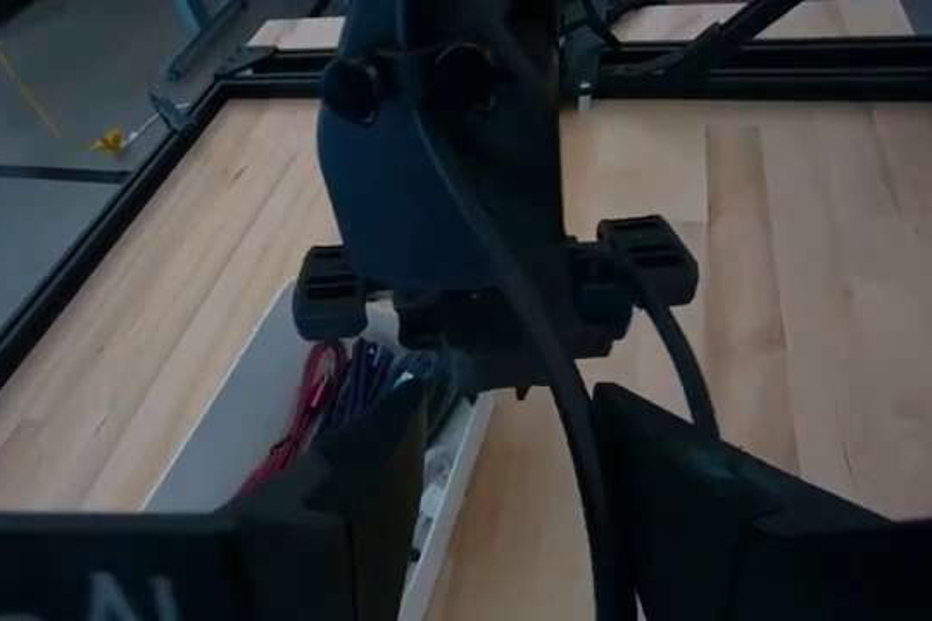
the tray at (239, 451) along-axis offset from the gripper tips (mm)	179
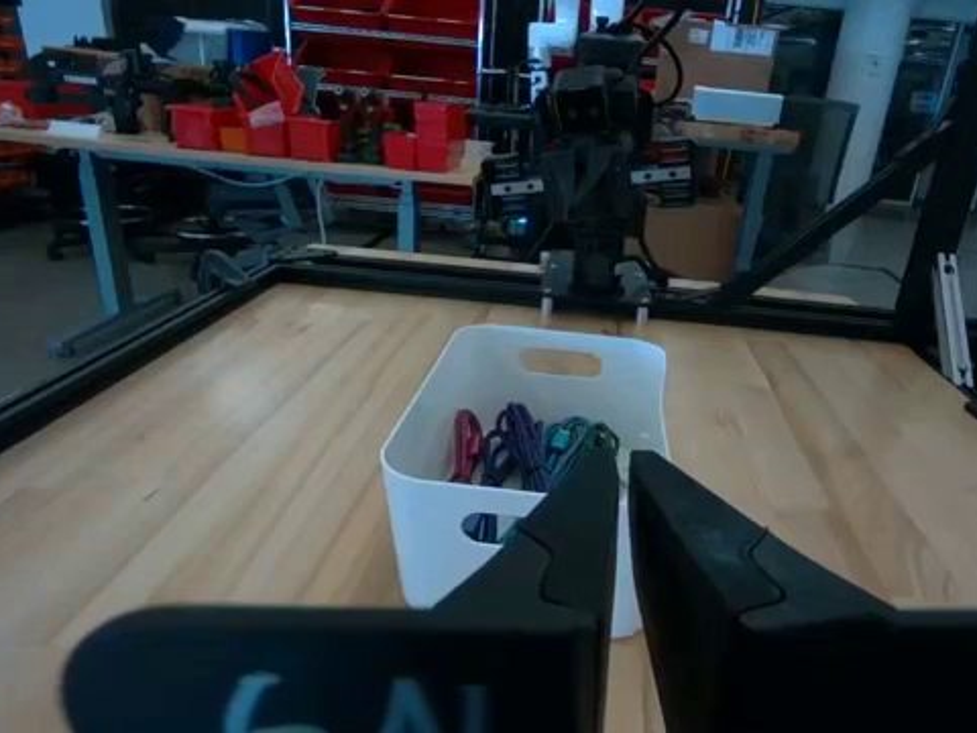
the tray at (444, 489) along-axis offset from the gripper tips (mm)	141
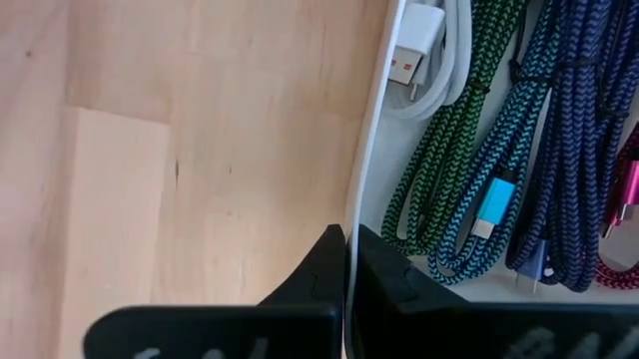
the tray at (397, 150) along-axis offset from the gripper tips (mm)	38
